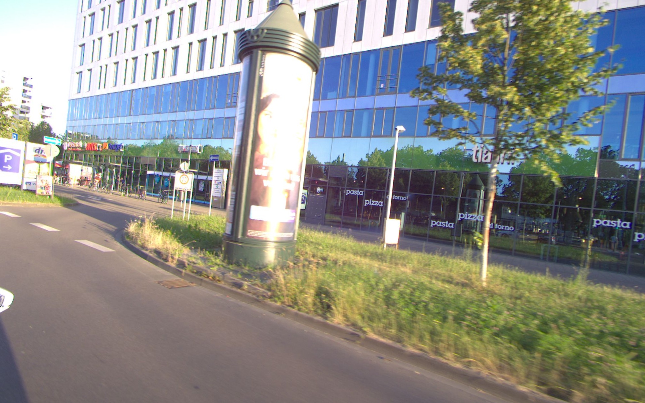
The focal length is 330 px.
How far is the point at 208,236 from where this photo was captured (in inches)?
323

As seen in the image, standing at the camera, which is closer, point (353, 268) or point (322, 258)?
point (353, 268)

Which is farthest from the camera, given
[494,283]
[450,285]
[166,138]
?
[166,138]

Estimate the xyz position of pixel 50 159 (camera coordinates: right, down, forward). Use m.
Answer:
(-15.28, -2.74, 18.50)

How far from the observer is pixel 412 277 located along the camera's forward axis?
6.42 metres

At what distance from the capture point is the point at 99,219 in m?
12.2

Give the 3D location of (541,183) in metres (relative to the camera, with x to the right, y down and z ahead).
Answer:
(15.52, -1.82, 23.64)

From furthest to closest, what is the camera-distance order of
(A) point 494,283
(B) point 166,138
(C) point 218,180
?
(B) point 166,138
(C) point 218,180
(A) point 494,283

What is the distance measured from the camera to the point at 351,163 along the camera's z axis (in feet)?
67.4

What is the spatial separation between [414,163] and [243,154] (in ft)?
45.5

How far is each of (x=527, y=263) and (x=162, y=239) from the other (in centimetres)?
1352

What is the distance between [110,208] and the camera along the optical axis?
697 inches

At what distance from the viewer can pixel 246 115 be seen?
6298 millimetres

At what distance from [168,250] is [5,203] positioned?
39.5 feet

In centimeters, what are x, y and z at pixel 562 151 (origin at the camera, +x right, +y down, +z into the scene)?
(439, -105, 611)

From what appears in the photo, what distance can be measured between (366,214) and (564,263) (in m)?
32.3

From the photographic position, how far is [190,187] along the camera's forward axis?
1277 centimetres

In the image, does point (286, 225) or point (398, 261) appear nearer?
point (286, 225)

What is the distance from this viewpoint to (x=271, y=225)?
6.36 meters

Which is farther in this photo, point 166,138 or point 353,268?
point 166,138

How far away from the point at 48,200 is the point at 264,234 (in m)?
15.0

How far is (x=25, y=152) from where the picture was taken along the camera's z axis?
57.6 feet

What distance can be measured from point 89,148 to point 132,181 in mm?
10501
